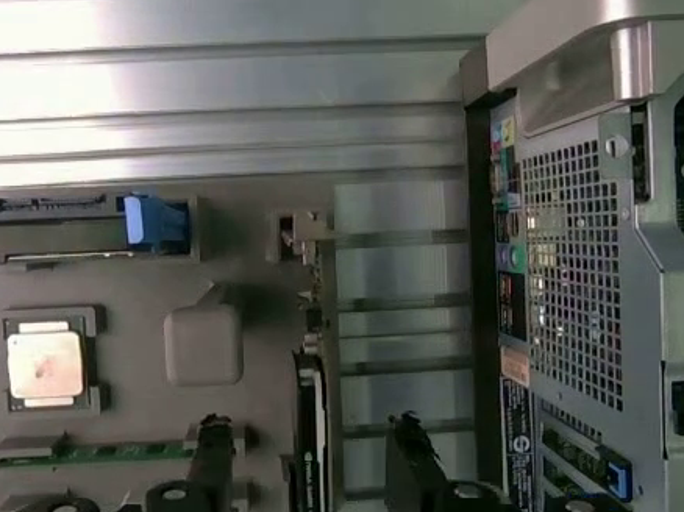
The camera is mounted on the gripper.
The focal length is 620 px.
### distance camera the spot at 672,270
8.9 inches.

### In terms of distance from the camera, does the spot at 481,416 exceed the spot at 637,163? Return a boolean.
True

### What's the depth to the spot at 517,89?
13.1 inches.

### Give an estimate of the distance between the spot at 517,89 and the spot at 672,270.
5.6 inches.

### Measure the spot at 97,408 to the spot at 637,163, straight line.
11.9 inches.

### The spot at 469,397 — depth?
15.5 inches.

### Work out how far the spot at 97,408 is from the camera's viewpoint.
13.7 inches.

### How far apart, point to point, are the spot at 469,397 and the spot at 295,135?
7.7 inches.

